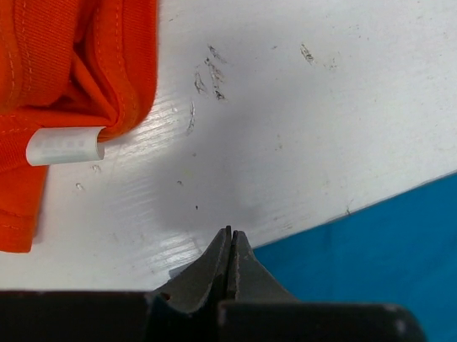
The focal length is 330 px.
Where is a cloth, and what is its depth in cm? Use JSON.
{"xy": [67, 61], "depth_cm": 11.9}
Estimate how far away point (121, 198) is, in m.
0.167
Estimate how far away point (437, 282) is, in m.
0.208
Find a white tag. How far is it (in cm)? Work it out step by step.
Location: (56, 145)
Edge pixels: (27, 147), (102, 144)
Size in pixels = √((102 - 27)² + (147 - 144)²) = 75 px
Physical size ≈ 2.6 cm
Depth = focal length · physical size / size in pixels = 330 · 2.6 / 75 = 11.4 cm
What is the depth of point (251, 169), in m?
0.173
